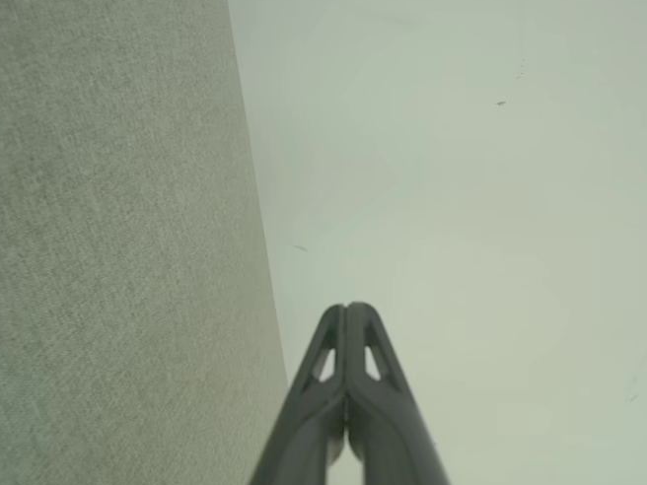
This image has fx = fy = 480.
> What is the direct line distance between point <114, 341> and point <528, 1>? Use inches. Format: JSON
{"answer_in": 17.9}
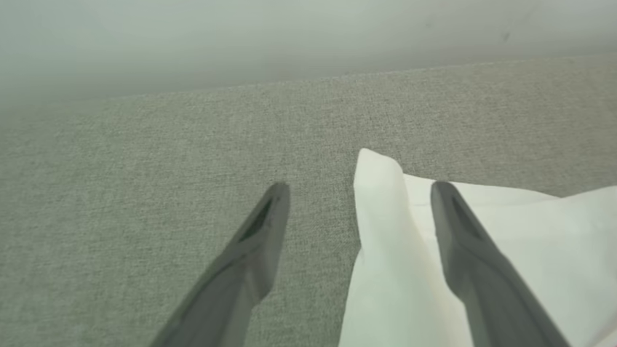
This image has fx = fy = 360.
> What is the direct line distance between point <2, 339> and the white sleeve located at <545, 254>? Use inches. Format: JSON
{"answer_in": 9.5}
